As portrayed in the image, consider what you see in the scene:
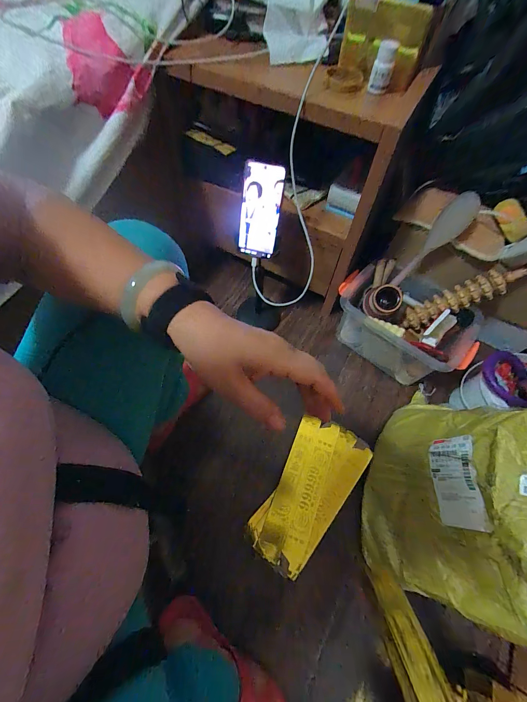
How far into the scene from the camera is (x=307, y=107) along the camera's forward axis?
1.434ft

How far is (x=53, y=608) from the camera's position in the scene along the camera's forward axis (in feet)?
0.687

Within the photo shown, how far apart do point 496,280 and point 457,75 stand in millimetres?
341

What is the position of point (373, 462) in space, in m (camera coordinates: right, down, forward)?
(0.222, 0.227, 0.589)

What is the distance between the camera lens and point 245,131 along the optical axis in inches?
22.37

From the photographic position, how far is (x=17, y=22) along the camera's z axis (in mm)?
442

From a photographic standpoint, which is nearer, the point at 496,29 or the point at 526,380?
the point at 496,29

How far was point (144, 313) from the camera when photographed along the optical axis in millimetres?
244

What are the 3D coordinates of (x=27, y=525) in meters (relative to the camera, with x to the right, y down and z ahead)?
(-0.140, 0.104, 0.172)

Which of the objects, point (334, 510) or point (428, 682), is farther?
point (334, 510)

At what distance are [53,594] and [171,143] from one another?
0.746m

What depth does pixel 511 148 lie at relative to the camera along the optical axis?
0.502 m

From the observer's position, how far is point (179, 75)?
507 millimetres

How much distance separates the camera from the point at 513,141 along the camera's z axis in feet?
1.616

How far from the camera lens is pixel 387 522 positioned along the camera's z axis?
510 millimetres

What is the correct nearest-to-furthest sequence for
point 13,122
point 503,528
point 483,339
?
point 503,528
point 13,122
point 483,339

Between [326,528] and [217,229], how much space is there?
73.3 centimetres

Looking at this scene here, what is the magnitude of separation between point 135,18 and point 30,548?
70.9cm

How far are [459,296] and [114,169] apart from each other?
2.317 ft

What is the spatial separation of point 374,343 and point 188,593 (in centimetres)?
64.0

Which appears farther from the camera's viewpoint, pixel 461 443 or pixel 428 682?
pixel 461 443

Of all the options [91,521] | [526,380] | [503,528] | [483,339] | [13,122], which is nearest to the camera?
[91,521]

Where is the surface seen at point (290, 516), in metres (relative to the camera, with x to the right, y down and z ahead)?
(0.051, 0.308, 0.542)
